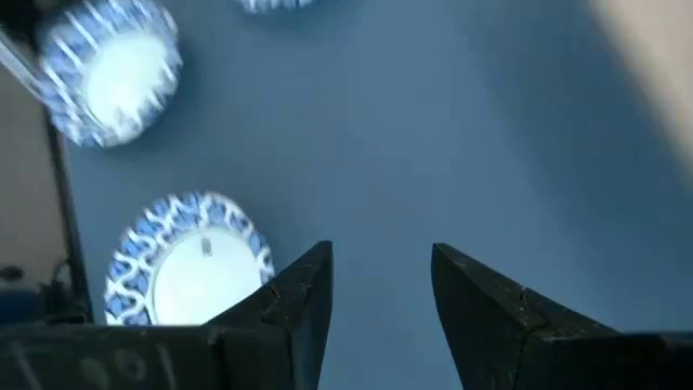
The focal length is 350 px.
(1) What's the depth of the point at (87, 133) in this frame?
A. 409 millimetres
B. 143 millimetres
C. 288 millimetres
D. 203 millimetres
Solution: A
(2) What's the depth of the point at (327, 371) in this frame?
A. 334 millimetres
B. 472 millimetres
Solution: A
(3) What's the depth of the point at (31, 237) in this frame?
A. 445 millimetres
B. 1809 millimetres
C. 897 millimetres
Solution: A
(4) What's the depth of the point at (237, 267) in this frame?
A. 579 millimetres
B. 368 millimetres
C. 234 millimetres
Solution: B
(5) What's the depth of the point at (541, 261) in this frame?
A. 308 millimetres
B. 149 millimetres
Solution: A
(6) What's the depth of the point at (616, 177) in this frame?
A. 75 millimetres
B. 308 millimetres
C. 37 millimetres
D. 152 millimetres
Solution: B
